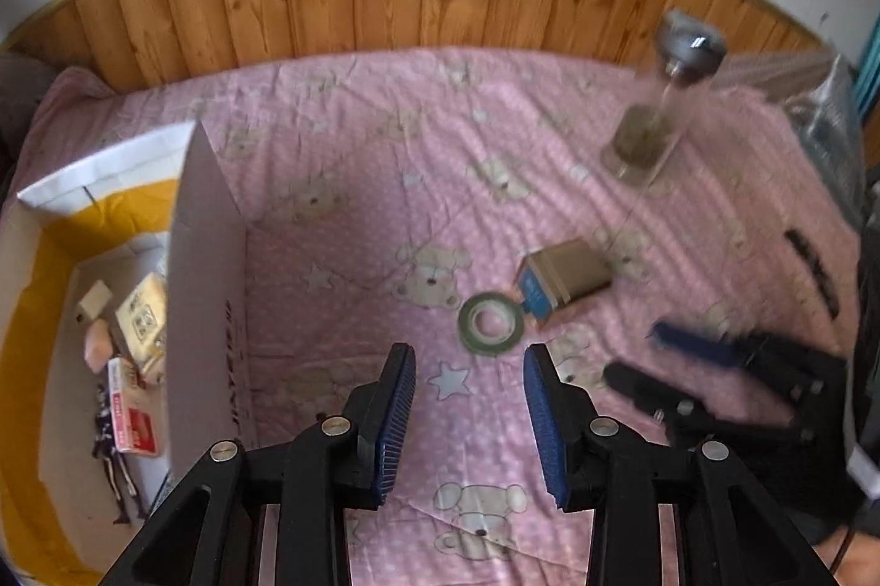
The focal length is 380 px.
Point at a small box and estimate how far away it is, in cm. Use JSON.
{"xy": [567, 282], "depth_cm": 25.1}
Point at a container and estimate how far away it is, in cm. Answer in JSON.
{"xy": [206, 279], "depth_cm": 18.3}
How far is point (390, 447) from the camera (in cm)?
8.0
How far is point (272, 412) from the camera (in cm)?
22.0
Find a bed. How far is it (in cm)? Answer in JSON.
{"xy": [360, 143], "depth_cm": 36.3}
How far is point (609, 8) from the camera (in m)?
0.447
